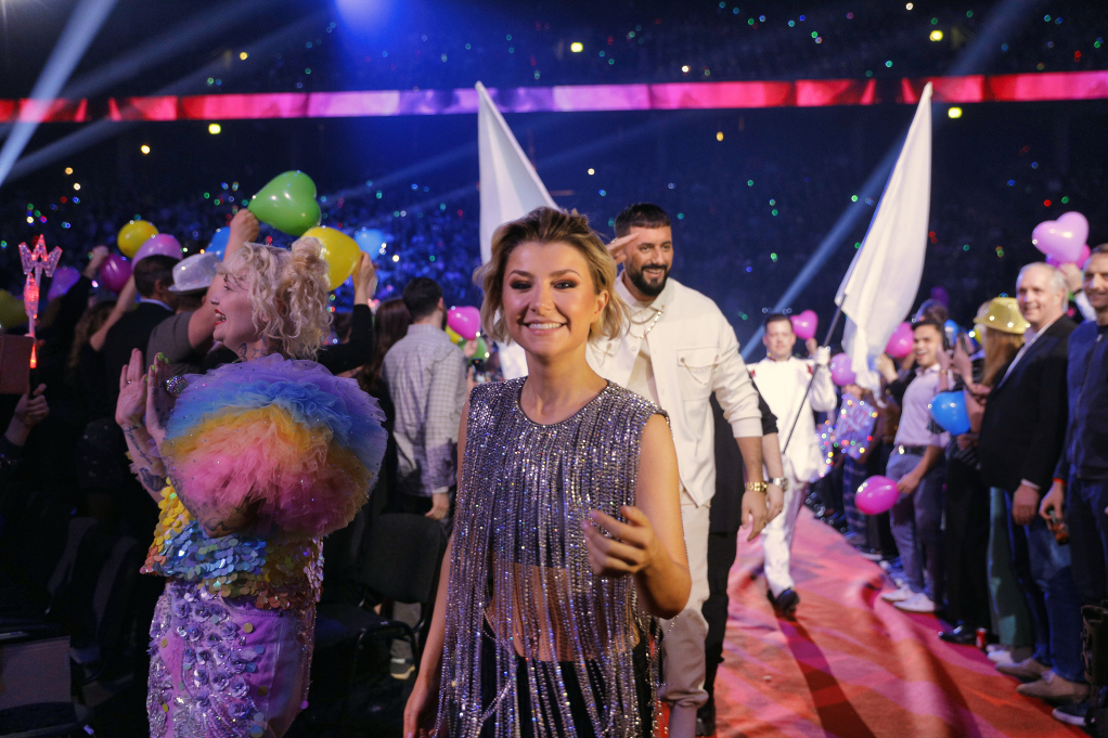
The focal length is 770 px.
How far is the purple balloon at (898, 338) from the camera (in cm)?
711.3
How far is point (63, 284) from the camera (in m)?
5.67
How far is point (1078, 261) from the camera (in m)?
5.20
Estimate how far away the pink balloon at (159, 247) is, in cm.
455.1
